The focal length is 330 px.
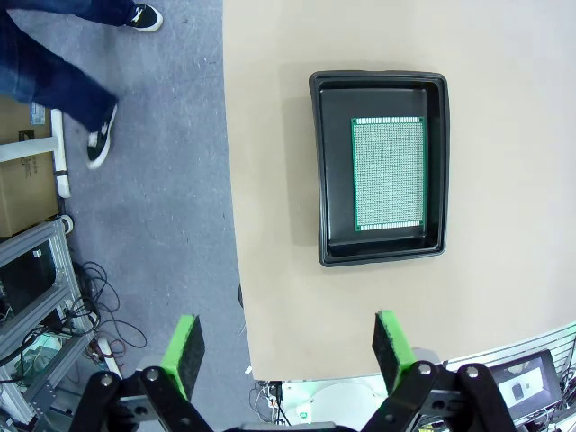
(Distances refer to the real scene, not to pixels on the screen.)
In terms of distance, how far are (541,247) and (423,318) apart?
0.205 m

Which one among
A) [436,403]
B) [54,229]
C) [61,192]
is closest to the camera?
[436,403]

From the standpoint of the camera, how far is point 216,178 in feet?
3.978

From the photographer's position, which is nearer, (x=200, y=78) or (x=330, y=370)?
(x=330, y=370)

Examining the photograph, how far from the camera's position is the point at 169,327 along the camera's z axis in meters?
1.417

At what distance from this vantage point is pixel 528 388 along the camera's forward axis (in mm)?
533

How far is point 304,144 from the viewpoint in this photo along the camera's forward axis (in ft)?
1.054

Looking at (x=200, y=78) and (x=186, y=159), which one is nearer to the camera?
(x=200, y=78)

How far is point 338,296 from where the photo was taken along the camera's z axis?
0.371m

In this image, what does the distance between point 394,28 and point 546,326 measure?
0.513 m

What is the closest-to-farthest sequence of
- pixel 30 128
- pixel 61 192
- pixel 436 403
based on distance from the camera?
pixel 436 403, pixel 30 128, pixel 61 192

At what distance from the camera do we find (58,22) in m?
0.989

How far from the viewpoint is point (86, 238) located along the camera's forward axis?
128.6 centimetres

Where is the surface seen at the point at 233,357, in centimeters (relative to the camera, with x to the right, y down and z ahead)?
(-26.5, 67.0, 146.8)

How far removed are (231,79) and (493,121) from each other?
0.974 ft

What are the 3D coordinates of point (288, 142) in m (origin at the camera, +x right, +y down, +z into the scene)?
(0.000, -0.078, 0.320)

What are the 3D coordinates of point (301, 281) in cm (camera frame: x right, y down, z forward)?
(1.5, 6.9, 36.4)

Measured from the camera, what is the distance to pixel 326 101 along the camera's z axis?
306 mm

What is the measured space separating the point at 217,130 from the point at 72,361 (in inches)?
46.25

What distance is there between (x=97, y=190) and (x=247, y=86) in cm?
120.3

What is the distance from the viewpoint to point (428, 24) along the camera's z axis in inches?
11.12

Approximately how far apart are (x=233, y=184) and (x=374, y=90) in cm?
17.5

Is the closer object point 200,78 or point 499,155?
point 499,155
